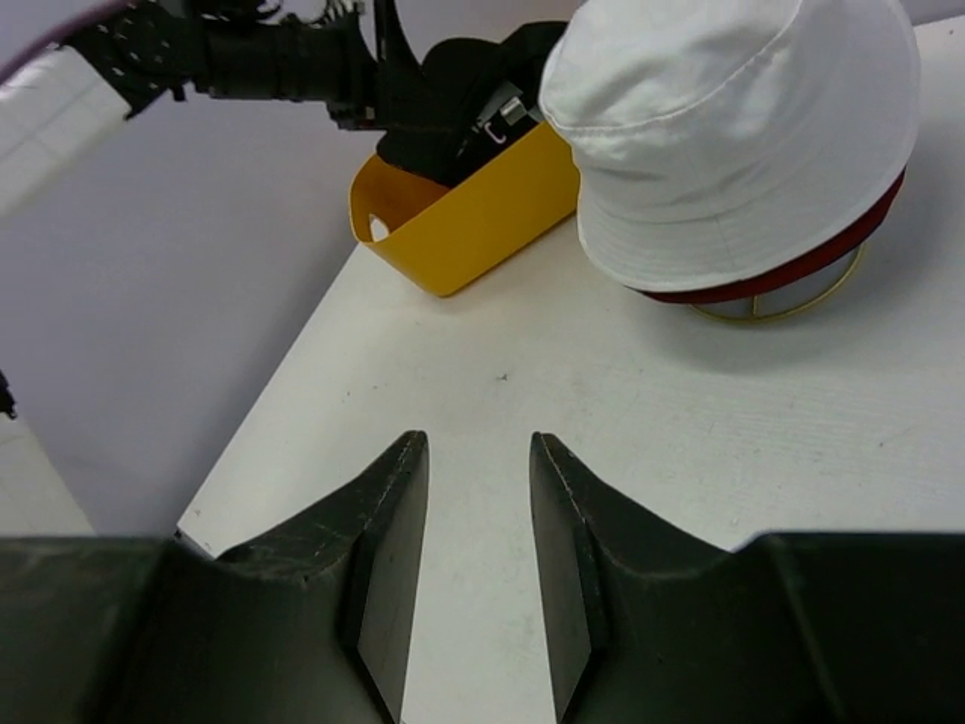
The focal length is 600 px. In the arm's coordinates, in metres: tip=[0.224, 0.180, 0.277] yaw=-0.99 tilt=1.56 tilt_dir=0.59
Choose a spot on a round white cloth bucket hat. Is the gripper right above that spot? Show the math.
Round white cloth bucket hat: at (724, 121)
Spot straight below the gripper: (760, 659)
Offset right in the image ~ 0.089 m (measured in the arm's xy plane; from this camera angle, the point appears left of the landing spot)
Offset up in the image ~ 0.203 m
Image right, in the arm's axes = (cos(yaw), sin(yaw)) = (cos(-0.99), sin(-0.99)) = (0.549, -0.836)
Image up, in the arm's axes = (-sin(yaw), cos(yaw)) = (0.836, 0.549)
Move = offset right * image right + offset up * image up = 0.089 * (0.549, -0.836) + 0.203 * (0.836, 0.549) = (0.219, 0.037) m
Goal = tip + move = (0.224, 0.180) + (0.219, 0.037) = (0.443, 0.217) m
Length of the move = sqrt(0.219**2 + 0.037**2) = 0.222 m
Lined up (within 0.02 m)? 0.222 >= 0.02, so no
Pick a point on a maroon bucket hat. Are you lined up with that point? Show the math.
Maroon bucket hat: at (769, 278)
Spot straight below the gripper: (760, 659)
Offset right in the image ~ 0.081 m
Offset up in the image ~ 0.192 m
Image right, in the arm's axes = (cos(yaw), sin(yaw)) = (cos(-0.99), sin(-0.99)) = (0.549, -0.836)
Image up, in the arm's axes = (-sin(yaw), cos(yaw)) = (0.836, 0.549)
Move = offset right * image right + offset up * image up = 0.081 * (0.549, -0.836) + 0.192 * (0.836, 0.549) = (0.205, 0.038) m
Goal = tip + move = (0.224, 0.180) + (0.205, 0.038) = (0.429, 0.218) m
Length of the move = sqrt(0.205**2 + 0.038**2) = 0.208 m
Lined up (within 0.02 m)? 0.208 >= 0.02, so no
